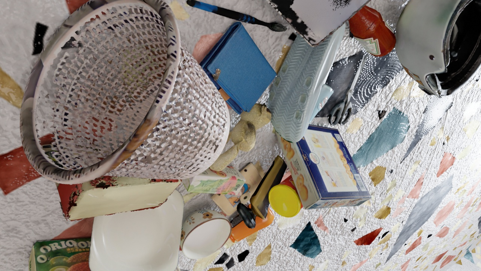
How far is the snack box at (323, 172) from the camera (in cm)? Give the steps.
Edges: (308, 125), (341, 207)
Actual span ≈ 18.7 cm
Span in pixels = √((341 − 308)² + (207 − 125)²) = 88 px
Focal length ≈ 340 px
Distance from the camera = focal length × actual span / span in pixels = 340 × 18.7 / 88 = 72.2 cm
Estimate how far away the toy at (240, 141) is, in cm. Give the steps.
Edges: (263, 104), (221, 170)
Actual span ≈ 14.7 cm
Span in pixels = √((263 − 221)² + (170 − 104)²) = 78 px
Distance from the camera = focal length × actual span / span in pixels = 340 × 14.7 / 78 = 64.1 cm
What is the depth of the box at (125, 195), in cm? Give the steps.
Edges: (60, 201), (180, 183)
Actual span ≈ 18.6 cm
Span in pixels = √((180 − 60)² + (201 − 183)²) = 121 px
Distance from the camera = focal length × actual span / span in pixels = 340 × 18.6 / 121 = 52.3 cm
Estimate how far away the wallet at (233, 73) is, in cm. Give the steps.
Edges: (218, 41), (258, 99)
Actual span ≈ 11.9 cm
Span in pixels = √((258 − 218)² + (99 − 41)²) = 70 px
Distance from the camera = focal length × actual span / span in pixels = 340 × 11.9 / 70 = 57.8 cm
